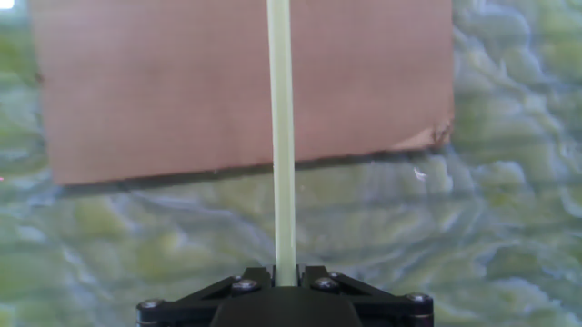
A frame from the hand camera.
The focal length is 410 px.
> Is the spot at column 397, row 76 less than 0.18 m from the camera? (yes/no)
No
> quick q: the spot at column 267, row 302 under 0.3 m from the cam? (yes/no)
Yes
> Next, the distance between the spot at column 507, row 113 and the spot at column 397, row 76. (in meters) A rough figure will do.
0.10 m
> Guess how far the spot at column 507, row 113 is from the lens. (in meters) A rough figure will do.
0.32 m
> What distance is the spot at column 486, row 264 from the camera at, in meters? A rough figure will do.
0.34 m
> From this vantage point, how far off is the spot at column 302, row 72, in meters? A rough figure will do.
0.28 m
